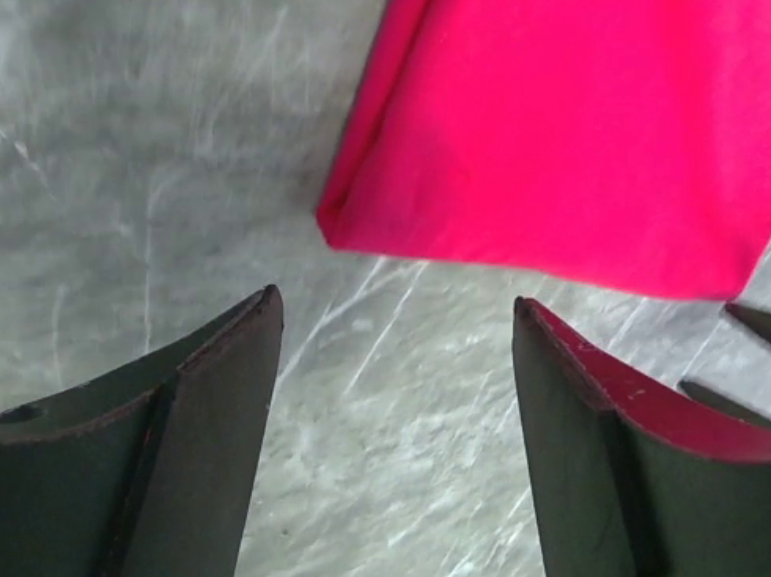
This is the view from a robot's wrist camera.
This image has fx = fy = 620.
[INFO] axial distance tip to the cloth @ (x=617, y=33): 0.112 m
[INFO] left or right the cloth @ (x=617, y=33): Right
